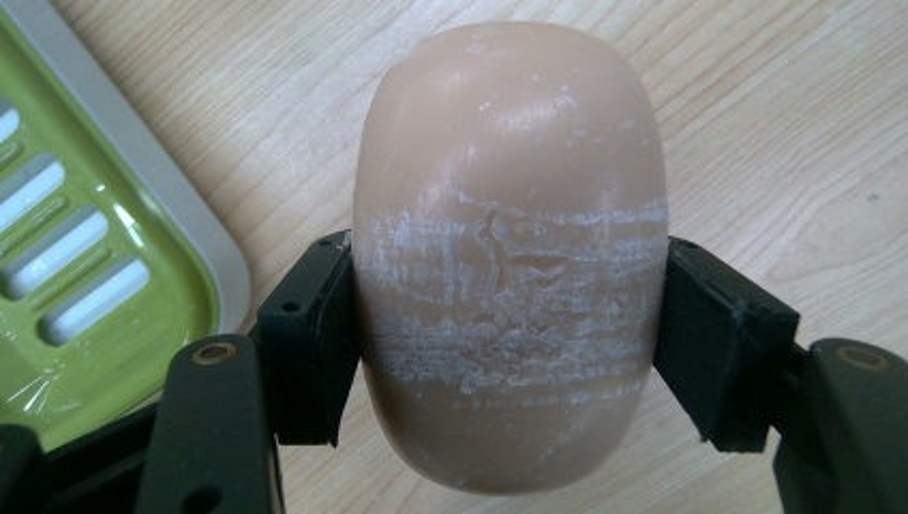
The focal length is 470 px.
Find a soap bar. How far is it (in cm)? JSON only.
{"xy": [512, 210], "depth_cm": 6.5}
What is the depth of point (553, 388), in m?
0.072
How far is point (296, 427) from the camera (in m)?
0.071
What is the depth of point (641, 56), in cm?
12.7
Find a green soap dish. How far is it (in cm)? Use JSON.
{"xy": [125, 275], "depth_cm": 13.6}
